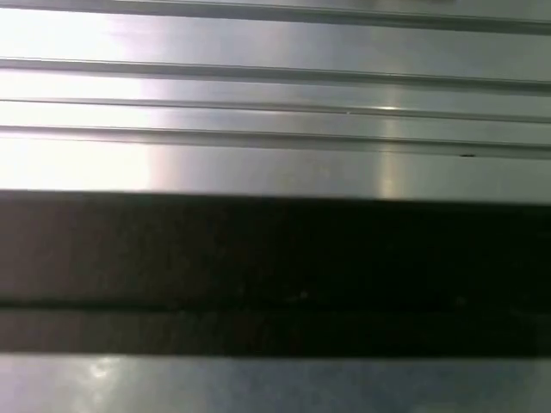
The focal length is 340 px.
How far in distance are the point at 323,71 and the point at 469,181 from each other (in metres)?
0.109

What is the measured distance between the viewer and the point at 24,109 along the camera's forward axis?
0.198m

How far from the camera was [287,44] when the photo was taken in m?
0.205

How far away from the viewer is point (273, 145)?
203 mm

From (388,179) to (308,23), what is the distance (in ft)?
0.349

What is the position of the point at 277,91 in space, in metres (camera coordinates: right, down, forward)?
(0.002, -0.071, 0.204)

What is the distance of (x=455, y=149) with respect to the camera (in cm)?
20.6

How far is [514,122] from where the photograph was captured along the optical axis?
8.22 inches

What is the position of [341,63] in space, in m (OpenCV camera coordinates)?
(0.041, -0.089, 0.205)

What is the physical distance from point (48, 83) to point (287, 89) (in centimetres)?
14.1

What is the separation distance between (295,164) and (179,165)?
2.67 inches

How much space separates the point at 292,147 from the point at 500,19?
15.4 centimetres

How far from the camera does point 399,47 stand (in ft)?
0.679

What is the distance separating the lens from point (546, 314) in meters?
0.205

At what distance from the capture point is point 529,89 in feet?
0.681

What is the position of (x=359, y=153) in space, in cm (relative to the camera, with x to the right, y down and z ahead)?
(5.1, -3.4, 20.3)

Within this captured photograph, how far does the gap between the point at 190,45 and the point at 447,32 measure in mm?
157

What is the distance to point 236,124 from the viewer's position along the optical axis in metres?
0.203
